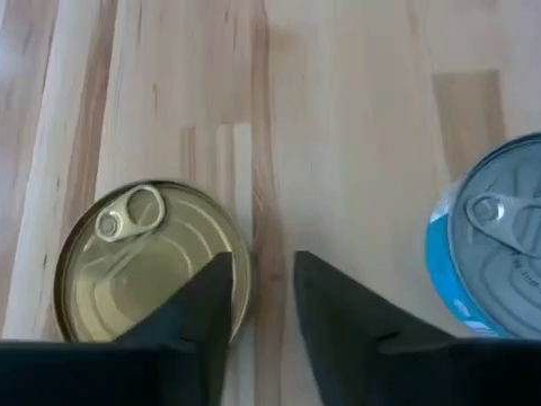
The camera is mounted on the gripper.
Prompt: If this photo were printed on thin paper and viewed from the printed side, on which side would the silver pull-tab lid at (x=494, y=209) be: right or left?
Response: Right.

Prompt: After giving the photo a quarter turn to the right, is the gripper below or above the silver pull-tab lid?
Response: Above.

